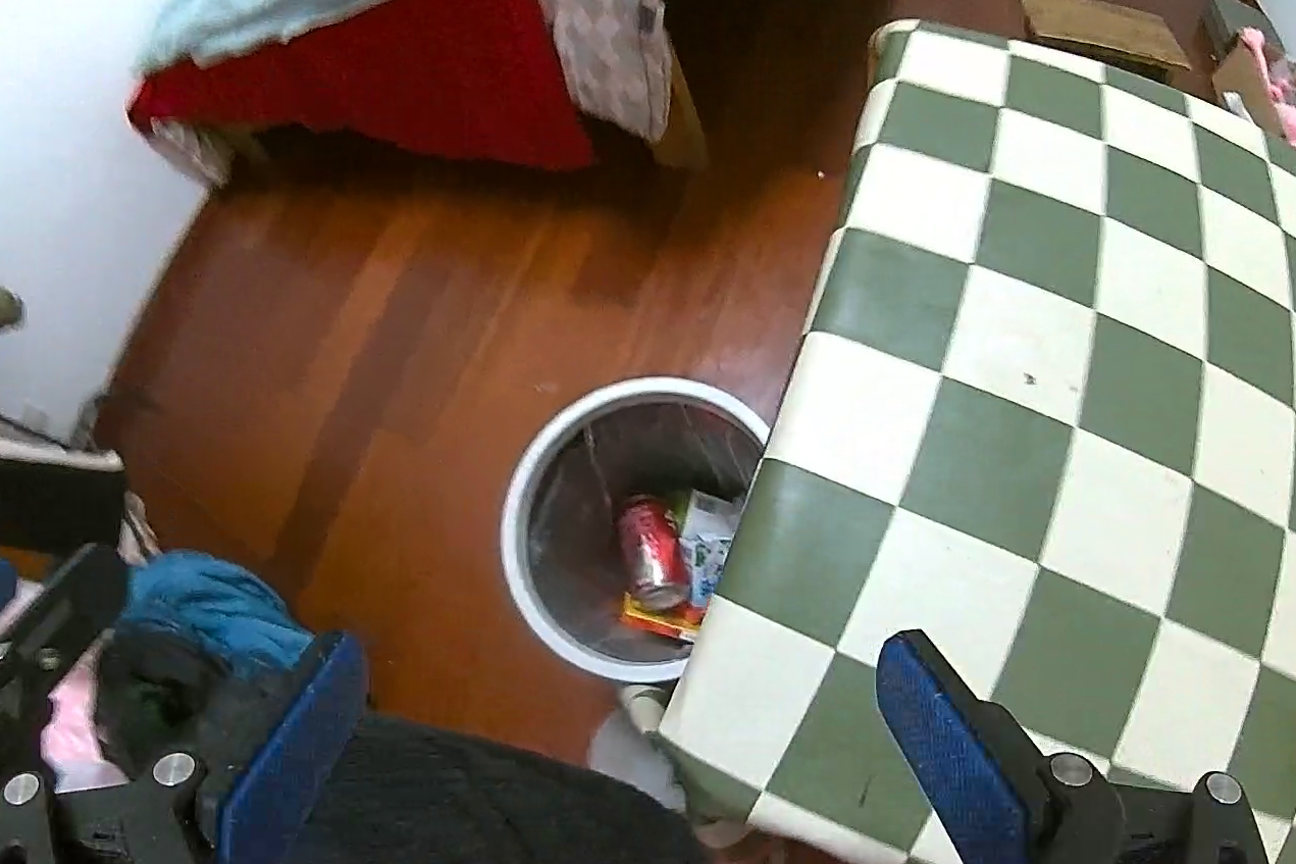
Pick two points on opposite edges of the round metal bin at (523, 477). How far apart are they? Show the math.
Physical span ≈ 24.4 cm
Edges: (565, 662), (668, 375)
Apparent span = √((668 - 565)² + (662 - 375)²) = 305 px
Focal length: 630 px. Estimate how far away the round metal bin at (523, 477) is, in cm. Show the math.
Depth = focal length · physical span / apparent span = 630 · 24.4 / 305 = 50.4 cm
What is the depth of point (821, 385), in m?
0.309
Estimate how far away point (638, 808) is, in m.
0.463
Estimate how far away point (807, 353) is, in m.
0.318
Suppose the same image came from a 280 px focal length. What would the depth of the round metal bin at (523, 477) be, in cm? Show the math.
Depth = focal length · physical span / apparent span = 280 · 24.4 / 305 = 22.4 cm
